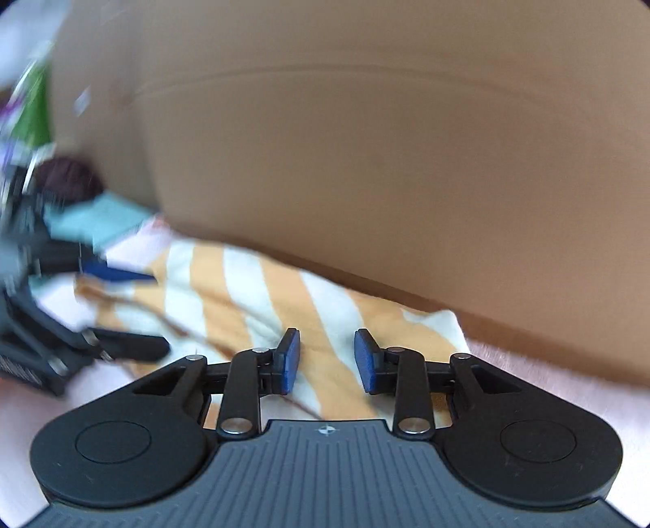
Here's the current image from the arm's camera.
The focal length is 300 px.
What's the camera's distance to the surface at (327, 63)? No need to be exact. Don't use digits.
Fifteen centimetres.
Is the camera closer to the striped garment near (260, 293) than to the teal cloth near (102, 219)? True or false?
True.
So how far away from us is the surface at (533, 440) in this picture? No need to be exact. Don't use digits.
Four centimetres.
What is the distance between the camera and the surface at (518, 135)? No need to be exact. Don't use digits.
Twelve centimetres.
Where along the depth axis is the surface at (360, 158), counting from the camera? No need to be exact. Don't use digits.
Eighteen centimetres.
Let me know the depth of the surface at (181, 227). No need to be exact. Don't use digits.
Thirty-two centimetres.
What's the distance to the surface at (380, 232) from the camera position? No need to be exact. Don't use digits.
Twenty centimetres.
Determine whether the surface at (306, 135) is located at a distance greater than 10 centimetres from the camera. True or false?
True.
